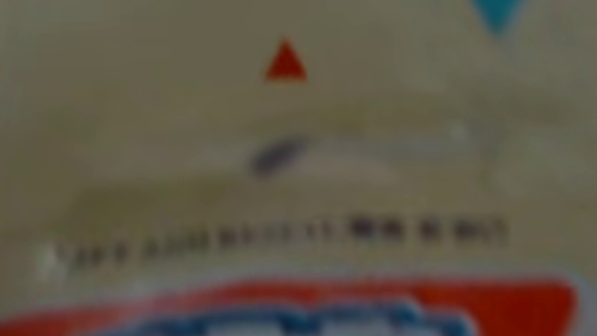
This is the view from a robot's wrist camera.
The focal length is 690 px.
1. Let me know whether the surface at column 437, row 91 is farther from the camera than 36 millimetres.
yes
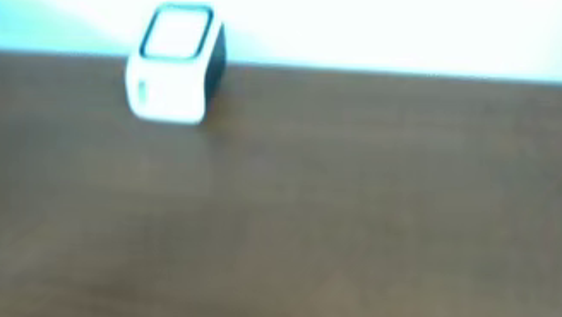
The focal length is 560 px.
2. Let me know whether the surface at column 40, row 35 is farther from the camera than 500 millimetres.
yes
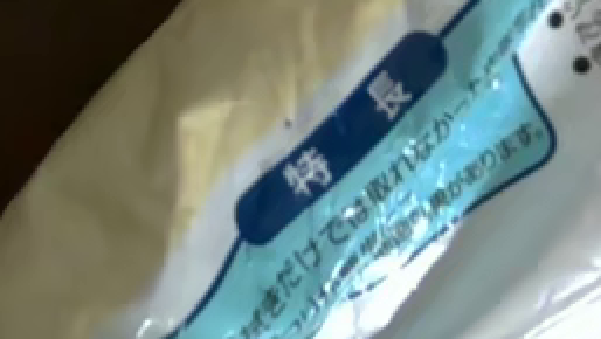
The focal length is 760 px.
3. Let me know whether the surface at column 281, row 94 is farther from the camera than 44 millimetres.
yes
